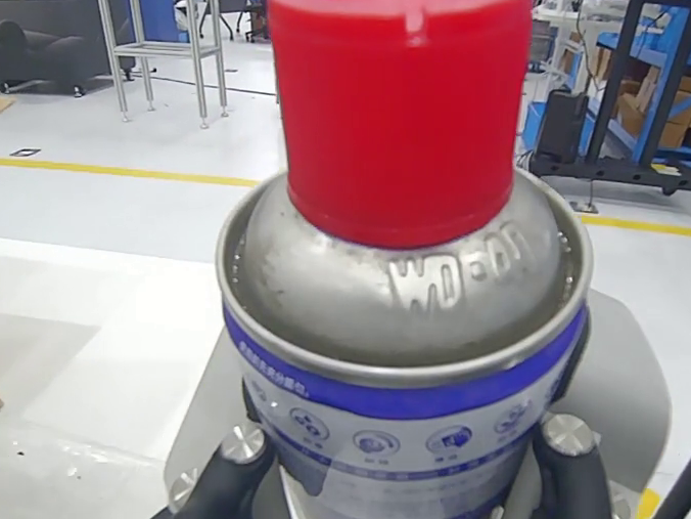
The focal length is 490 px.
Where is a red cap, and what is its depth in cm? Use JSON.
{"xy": [404, 72], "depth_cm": 5.4}
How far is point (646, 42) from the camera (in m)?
2.183
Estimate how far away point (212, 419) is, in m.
0.099
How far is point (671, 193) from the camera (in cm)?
240.9
